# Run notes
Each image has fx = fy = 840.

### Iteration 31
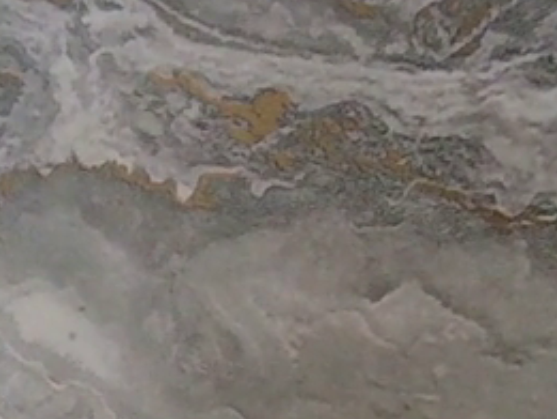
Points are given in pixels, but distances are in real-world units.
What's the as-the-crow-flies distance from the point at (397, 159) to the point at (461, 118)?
0.8 centimeters.
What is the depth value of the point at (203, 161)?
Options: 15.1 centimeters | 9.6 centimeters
9.6 centimeters
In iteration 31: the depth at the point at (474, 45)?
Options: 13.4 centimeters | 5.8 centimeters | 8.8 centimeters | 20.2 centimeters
8.8 centimeters
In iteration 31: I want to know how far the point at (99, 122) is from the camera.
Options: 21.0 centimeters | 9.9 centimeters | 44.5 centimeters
9.9 centimeters

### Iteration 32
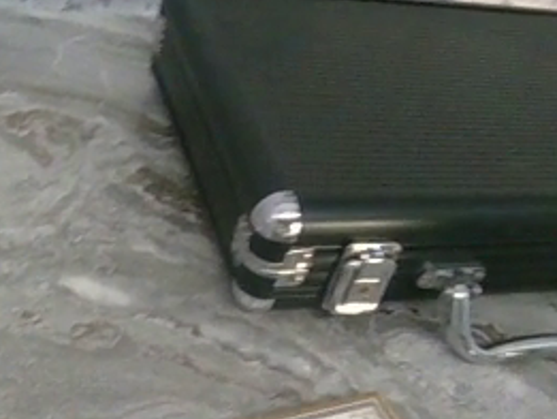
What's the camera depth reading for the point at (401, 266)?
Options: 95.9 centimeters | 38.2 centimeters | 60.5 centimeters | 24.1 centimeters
38.2 centimeters
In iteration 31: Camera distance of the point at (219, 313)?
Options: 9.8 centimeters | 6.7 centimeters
9.8 centimeters

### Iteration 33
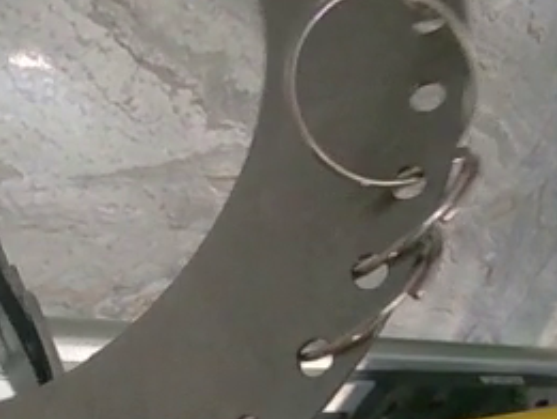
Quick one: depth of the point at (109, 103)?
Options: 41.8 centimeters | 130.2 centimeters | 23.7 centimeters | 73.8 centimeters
23.7 centimeters

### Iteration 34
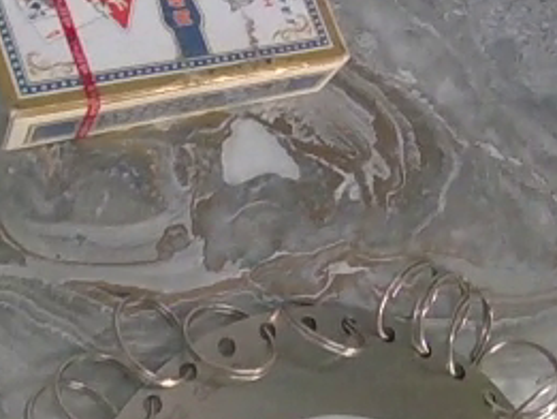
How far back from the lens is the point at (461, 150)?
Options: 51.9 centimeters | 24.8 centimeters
24.8 centimeters
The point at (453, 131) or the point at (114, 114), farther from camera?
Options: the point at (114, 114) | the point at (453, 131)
the point at (453, 131)
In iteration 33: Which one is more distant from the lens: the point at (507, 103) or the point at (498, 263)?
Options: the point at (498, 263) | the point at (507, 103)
the point at (498, 263)
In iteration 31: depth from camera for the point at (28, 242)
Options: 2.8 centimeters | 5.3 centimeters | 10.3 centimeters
10.3 centimeters
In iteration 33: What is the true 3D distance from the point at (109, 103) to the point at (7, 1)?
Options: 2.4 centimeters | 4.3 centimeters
4.3 centimeters
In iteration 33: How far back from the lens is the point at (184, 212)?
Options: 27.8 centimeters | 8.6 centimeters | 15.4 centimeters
27.8 centimeters
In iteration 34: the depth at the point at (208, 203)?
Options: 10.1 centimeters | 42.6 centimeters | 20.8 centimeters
20.8 centimeters
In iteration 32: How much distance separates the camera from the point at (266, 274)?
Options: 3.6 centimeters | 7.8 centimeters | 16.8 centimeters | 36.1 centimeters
36.1 centimeters
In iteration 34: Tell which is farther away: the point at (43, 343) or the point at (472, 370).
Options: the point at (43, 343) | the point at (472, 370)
the point at (472, 370)
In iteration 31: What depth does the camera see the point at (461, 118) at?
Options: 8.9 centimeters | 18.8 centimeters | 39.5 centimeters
8.9 centimeters
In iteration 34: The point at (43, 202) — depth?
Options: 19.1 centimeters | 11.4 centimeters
19.1 centimeters
